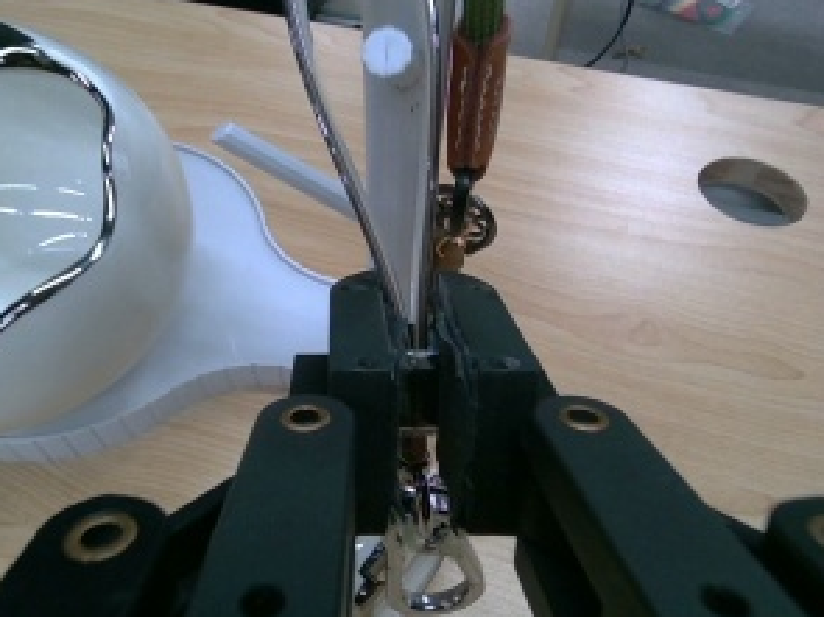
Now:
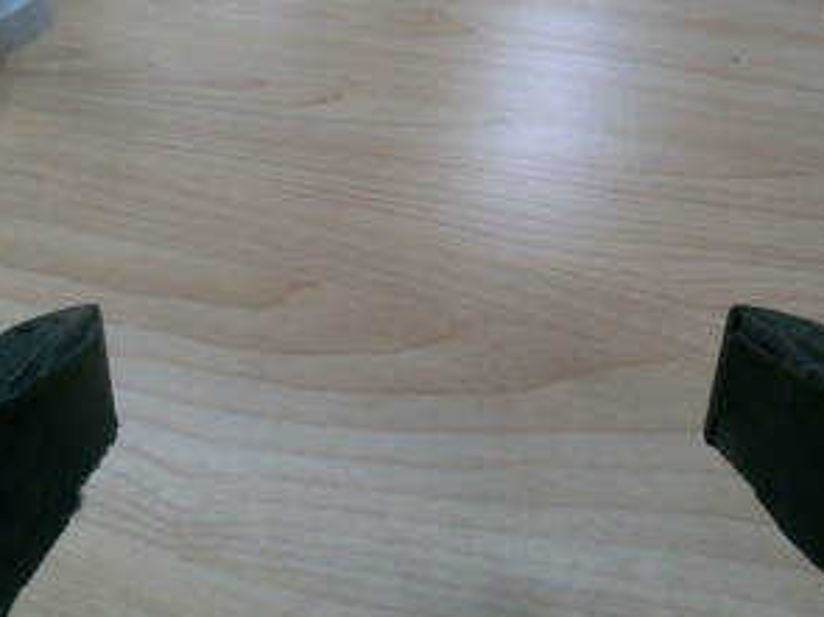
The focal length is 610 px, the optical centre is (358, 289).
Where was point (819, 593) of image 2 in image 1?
out of view
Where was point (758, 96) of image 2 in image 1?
out of view
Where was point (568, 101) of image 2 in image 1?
out of view
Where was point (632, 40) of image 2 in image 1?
out of view
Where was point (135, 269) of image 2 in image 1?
out of view
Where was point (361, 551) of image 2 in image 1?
out of view
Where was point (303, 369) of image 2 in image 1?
out of view
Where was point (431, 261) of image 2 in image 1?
out of view
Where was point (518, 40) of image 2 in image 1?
out of view
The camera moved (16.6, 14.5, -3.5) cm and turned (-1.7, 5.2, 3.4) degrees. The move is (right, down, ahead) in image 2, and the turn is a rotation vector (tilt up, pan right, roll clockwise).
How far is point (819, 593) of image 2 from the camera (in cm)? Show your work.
Match in image 1: out of view, so can't triangulate
Estimated depth ≈ 13.8 cm
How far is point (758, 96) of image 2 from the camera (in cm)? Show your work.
Match in image 1: out of view, so can't triangulate
Estimated depth ≈ 25.1 cm
